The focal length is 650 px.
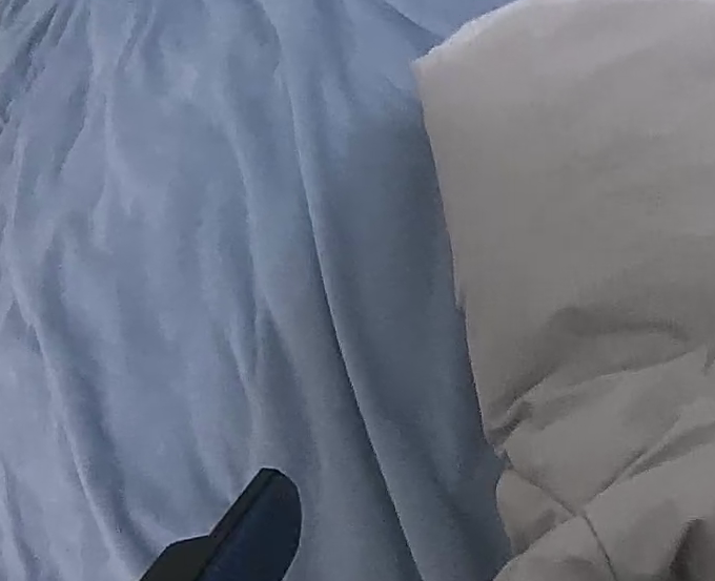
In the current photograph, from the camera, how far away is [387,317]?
0.258 metres

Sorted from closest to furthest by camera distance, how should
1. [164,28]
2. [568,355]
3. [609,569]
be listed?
[609,569]
[568,355]
[164,28]

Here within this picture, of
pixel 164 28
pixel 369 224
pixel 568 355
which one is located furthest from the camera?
pixel 164 28

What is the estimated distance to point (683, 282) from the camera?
0.549 feet

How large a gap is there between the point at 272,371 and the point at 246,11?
0.266 metres

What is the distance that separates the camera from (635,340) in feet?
0.557

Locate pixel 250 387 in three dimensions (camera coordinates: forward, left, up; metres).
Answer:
(0.265, 0.045, -0.039)

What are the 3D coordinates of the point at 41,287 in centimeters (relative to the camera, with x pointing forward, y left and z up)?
(35.6, 19.1, 0.3)

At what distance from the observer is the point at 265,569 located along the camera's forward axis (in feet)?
0.323

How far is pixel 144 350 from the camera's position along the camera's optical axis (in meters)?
0.298

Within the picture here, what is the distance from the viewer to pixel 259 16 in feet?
1.319

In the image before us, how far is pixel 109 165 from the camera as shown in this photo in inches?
14.99

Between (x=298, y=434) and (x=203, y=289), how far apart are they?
90 millimetres

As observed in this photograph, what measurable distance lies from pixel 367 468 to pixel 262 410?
0.169 feet

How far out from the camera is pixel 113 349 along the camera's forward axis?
1.005 ft

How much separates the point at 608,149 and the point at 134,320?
0.230 meters

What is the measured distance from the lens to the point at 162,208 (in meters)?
0.338

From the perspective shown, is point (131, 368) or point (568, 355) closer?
point (568, 355)

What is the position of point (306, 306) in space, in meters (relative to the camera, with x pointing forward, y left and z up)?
(0.274, 0.022, -0.006)

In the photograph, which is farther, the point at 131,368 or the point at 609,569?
the point at 131,368

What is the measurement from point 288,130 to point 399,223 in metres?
0.095

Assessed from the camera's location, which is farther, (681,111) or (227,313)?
(227,313)

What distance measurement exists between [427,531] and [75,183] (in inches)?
12.26
